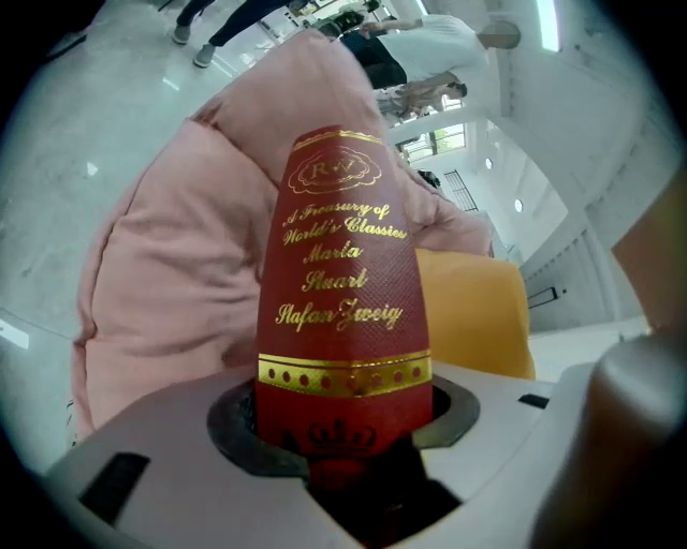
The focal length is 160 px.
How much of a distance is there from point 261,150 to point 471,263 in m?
0.403

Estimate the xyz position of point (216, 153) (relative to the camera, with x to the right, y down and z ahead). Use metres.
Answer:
(-0.118, -0.112, 0.106)

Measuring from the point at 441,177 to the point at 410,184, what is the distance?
957.3 centimetres

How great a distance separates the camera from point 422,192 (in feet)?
0.960

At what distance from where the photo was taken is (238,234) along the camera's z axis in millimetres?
137

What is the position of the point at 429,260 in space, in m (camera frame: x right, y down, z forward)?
(0.170, -0.028, 0.296)

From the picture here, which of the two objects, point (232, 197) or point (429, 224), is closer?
point (232, 197)

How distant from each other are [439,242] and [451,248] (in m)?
0.034

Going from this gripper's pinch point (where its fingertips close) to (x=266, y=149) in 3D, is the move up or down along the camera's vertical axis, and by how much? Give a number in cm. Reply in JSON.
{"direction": "up", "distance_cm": 17.9}

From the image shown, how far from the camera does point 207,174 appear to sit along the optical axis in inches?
4.08

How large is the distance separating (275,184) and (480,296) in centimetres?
37.1

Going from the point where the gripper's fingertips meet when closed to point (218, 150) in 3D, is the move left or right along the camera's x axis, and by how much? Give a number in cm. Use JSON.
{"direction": "left", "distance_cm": 12.5}

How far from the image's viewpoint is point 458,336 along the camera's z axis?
220 millimetres

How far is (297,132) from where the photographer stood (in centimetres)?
12.4

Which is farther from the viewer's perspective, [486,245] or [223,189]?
[486,245]

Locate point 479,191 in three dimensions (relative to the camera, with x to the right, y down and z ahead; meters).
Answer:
(6.354, -3.891, 5.771)

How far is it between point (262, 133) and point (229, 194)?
6.7cm

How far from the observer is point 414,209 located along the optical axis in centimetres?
28.3

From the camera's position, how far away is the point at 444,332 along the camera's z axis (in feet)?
0.733

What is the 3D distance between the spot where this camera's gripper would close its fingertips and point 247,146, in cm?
20.8

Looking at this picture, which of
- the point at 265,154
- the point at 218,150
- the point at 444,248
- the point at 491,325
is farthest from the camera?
the point at 444,248

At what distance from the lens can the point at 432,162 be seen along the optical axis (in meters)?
6.708

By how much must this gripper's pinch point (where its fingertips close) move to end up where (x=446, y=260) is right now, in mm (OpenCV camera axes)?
(202, -83, 189)

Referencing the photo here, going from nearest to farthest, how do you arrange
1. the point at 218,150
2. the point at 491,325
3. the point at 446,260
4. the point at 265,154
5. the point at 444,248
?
1. the point at 218,150
2. the point at 265,154
3. the point at 491,325
4. the point at 446,260
5. the point at 444,248

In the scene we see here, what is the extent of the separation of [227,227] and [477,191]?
370.44 inches

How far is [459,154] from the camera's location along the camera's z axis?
6094mm

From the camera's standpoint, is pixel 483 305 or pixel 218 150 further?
pixel 483 305
